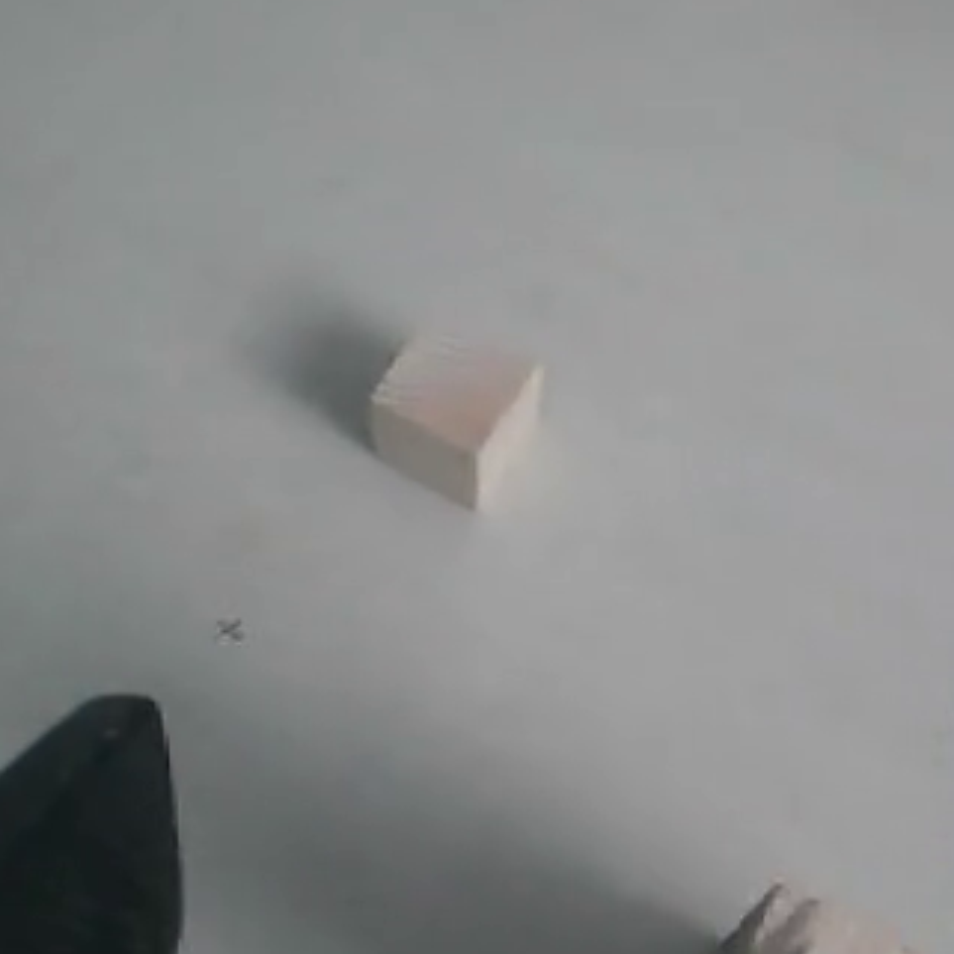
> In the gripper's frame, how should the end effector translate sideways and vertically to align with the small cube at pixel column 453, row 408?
left: 26 millimetres, then down: 86 millimetres
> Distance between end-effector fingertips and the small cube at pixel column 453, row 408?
320 millimetres
